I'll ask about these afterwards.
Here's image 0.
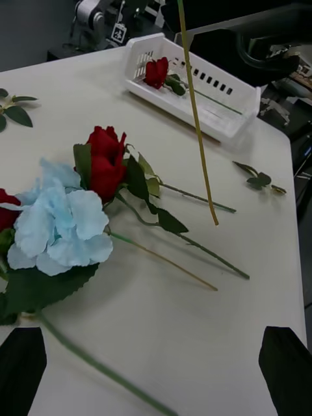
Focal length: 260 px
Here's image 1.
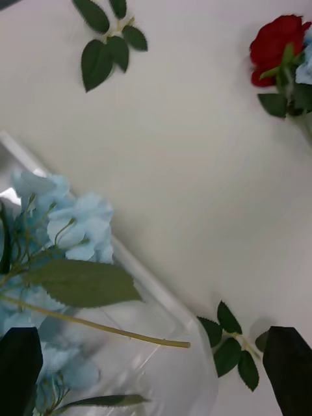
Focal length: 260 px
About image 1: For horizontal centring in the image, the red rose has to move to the left.
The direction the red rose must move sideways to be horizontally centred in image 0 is right.
